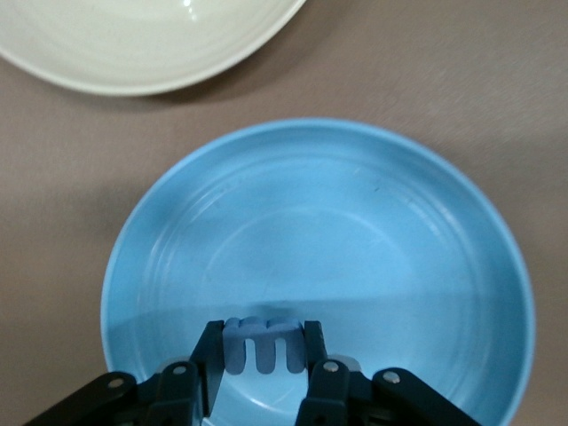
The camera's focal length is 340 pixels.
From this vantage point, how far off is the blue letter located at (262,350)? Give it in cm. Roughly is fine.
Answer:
15 cm
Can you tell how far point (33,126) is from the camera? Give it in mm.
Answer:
180 mm
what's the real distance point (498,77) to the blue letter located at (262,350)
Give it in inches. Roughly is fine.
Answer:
7 in
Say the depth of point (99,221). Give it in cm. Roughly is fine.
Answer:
19 cm
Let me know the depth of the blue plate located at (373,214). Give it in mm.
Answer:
166 mm
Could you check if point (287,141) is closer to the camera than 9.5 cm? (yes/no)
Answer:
no
